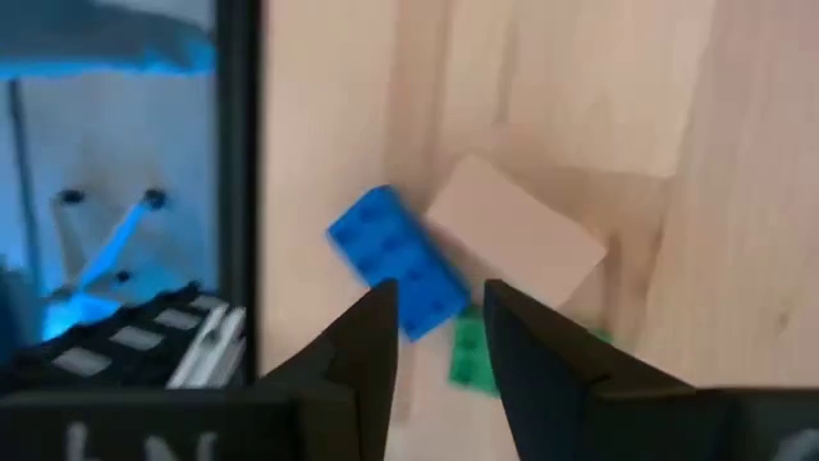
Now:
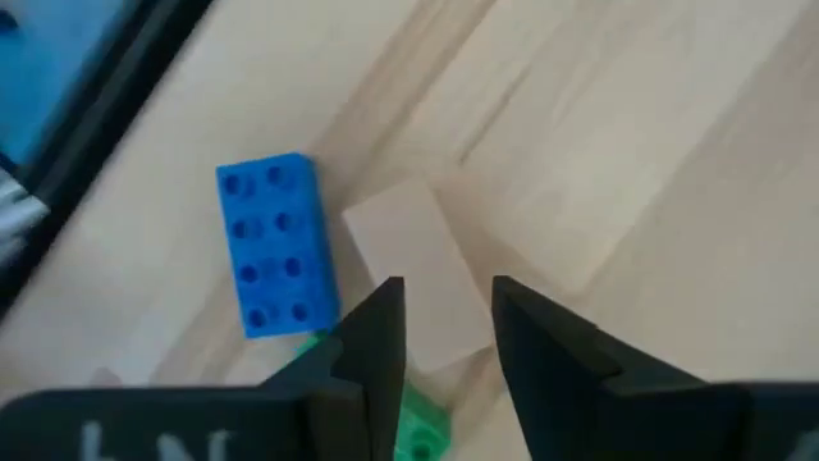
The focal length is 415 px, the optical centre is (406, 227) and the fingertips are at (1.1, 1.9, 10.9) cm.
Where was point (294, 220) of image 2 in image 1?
[397, 240]
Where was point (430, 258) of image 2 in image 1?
[513, 214]
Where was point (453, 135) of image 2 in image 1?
[484, 106]
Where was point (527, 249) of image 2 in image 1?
[601, 161]
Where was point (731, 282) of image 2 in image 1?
out of view
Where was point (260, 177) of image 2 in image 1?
[357, 221]
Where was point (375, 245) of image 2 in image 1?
[466, 227]
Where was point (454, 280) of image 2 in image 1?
[542, 222]
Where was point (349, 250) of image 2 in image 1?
[453, 240]
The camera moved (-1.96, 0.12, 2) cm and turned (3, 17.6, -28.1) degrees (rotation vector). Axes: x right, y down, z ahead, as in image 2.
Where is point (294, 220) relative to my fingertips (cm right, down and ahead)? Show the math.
Match in image 1: (397, 240)
Lens distortion: small
With the camera's turn undone = (397, 240) rotated by (-3, -17.6, 28.1) degrees = (259, 224)
Parallax in x = 259 - 294 = -35 px
Pixels from centre = 259 - 406 = -147 px
Depth = (focal length * move right - pixels from centre * move ahead) / parallax = (415 * (-1.96) - (-147) * 2) / (-35) = (-813.4 - (-294)) / (-35) = -519.4 / (-35) = 14.8 cm
Right of the camera = (x - centre x) * depth / focal length = (294 - 406) * 14.8 / 415 = -4.0 cm
Down from the camera = (y - centre y) * depth / focal length = (220 - 227) * 14.8 / 415 = -0.2 cm
Offset = (right, down, depth) - fingertips = (-4.0, -0.2, 14.8) - (1.1, 1.9, 10.9) = (-5.1, -2.1, 3.9) cm
If I closed now, would that point be between the fingertips? no
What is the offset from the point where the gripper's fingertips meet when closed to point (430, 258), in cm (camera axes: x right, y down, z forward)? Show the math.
Match in image 1: (513, 214)
Lens distortion: small
With the camera's turn undone = (513, 214) rotated by (-3, -17.6, 28.1) degrees = (377, 255)
Parallax in x = 377 - 430 = -53 px
Pixels from centre = 377 - 406 = -29 px
Depth = (focal length * move right - pixels from centre * move ahead) / parallax = (415 * (-1.96) - (-29) * 2) / (-53) = (-813.4 - (-58)) / (-53) = -755.4 / (-53) = 14.3 cm
Right of the camera = (x - centre x) * depth / focal length = (430 - 406) * 14.3 / 415 = 0.8 cm
Down from the camera = (y - centre y) * depth / focal length = (258 - 227) * 14.3 / 415 = 1.1 cm
Offset = (right, down, depth) - fingertips = (0.8, 1.1, 14.3) - (1.1, 1.9, 10.9) = (-0.3, -0.8, 3.4) cm
If I closed now, would that point be between the fingertips? no
